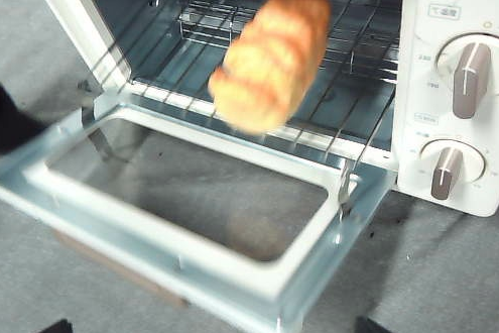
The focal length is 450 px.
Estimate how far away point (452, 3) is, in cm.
19.8
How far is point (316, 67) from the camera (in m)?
0.32
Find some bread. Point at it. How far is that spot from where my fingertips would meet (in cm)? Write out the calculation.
Where the fingertips would meet: at (216, 332), depth ≈ 12.3 cm
Bread: at (261, 83), depth ≈ 29.4 cm
Ahead = object depth − fingertip depth = 29.4 − 12.3 = 17.1 cm
Right of the fingertips ≈ 3.1 cm
Down from the fingertips ≈ -12.0 cm
Straight-line distance = √(ahead² + right² + down²) = √(17.1² + 3.1² + (-12.0)²) = 21.1 cm
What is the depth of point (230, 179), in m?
0.42
